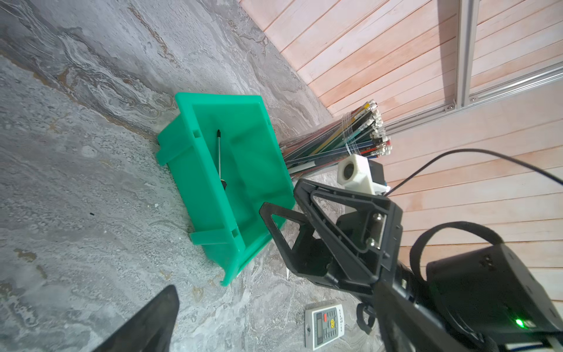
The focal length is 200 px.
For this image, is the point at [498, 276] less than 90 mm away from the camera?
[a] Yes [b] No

b

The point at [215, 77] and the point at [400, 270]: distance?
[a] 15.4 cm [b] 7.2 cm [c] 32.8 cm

c

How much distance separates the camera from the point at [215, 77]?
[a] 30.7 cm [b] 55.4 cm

a

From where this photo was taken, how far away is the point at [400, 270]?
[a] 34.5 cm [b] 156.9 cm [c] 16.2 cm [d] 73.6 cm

c

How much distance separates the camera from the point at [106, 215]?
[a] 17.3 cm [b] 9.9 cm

a

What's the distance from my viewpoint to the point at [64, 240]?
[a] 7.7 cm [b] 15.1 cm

b

